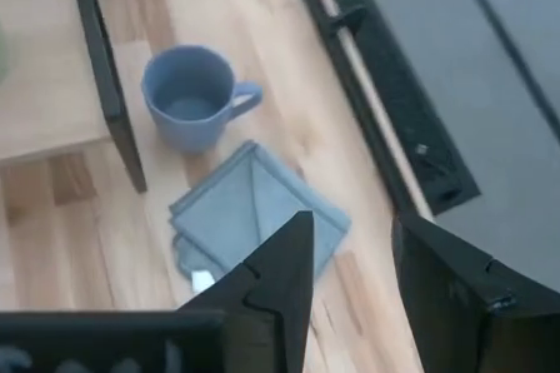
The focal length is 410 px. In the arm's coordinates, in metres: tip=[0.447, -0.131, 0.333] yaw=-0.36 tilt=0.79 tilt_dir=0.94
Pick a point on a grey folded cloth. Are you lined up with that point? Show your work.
Grey folded cloth: at (253, 214)
Spot straight below the gripper: (235, 297)
Gap right in the picture ≈ 0.012 m
Gap up in the picture ≈ 0.087 m
Picture right, in the arm's axes = (cos(yaw), sin(yaw)) = (cos(-0.36), sin(-0.36)) = (0.936, -0.352)
Picture up, in the arm's axes = (-sin(yaw), cos(yaw)) = (0.352, 0.936)
Move = gap right × picture right + gap up × picture up = 0.012 × (0.936, -0.352) + 0.087 × (0.352, 0.936) = (0.042, 0.077) m
Target = tip + move = (0.447, -0.131) + (0.042, 0.077) = (0.489, -0.054) m
Distance to move = √(0.042² + 0.077²) = 0.088 m
Lined up (within 0.02 m)? 0.088 ≥ 0.02, so no
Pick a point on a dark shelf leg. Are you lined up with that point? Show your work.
Dark shelf leg: at (106, 66)
Spot straight below the gripper: (235, 297)
Gap right in the picture ≈ -0.119 m
Gap up in the picture ≈ 0.145 m
Picture right, in the arm's axes = (cos(yaw), sin(yaw)) = (cos(-0.36), sin(-0.36)) = (0.936, -0.352)
Picture up, in the arm's axes = (-sin(yaw), cos(yaw)) = (0.352, 0.936)
Move = gap right × picture right + gap up × picture up = -0.119 × (0.936, -0.352) + 0.145 × (0.352, 0.936) = (-0.060, 0.178) m
Target = tip + move = (0.447, -0.131) + (-0.060, 0.178) = (0.387, 0.047) m
Distance to move = √((-0.060)² + 0.178²) = 0.188 m
Lined up (within 0.02 m)? 0.188 ≥ 0.02, so no
